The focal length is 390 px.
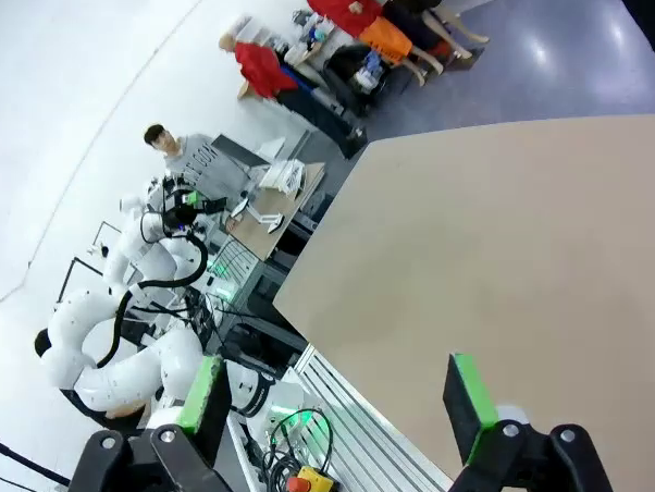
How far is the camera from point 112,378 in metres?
0.761

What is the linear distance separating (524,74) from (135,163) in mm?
3921

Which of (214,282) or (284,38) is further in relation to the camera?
(284,38)

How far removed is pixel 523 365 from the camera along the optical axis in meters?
0.439

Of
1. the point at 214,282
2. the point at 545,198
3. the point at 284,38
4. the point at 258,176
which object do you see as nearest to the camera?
the point at 545,198

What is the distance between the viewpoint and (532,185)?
0.581m

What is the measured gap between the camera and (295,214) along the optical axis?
2.044 meters

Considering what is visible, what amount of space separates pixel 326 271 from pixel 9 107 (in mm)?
4476

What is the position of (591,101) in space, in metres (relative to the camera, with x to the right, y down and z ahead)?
(1.359, -0.748, 1.605)

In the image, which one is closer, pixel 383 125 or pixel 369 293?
pixel 369 293

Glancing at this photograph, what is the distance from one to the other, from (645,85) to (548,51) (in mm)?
910

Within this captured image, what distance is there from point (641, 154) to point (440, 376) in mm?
447

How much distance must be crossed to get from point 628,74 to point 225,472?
2.457 m

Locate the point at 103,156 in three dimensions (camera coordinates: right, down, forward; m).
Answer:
(-2.503, -1.013, 3.829)

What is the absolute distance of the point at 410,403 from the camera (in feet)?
1.829

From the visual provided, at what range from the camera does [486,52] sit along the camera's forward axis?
8.974 feet

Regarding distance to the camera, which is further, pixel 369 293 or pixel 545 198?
pixel 369 293

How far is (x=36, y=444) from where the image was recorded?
346.2 cm

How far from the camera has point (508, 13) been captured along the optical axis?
275.0cm

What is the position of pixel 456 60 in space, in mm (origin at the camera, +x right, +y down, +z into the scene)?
(1152, -1663, 3117)

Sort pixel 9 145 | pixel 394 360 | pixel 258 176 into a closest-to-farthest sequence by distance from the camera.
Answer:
pixel 394 360
pixel 258 176
pixel 9 145

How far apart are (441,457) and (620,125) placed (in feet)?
1.847

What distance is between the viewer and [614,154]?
0.463 meters
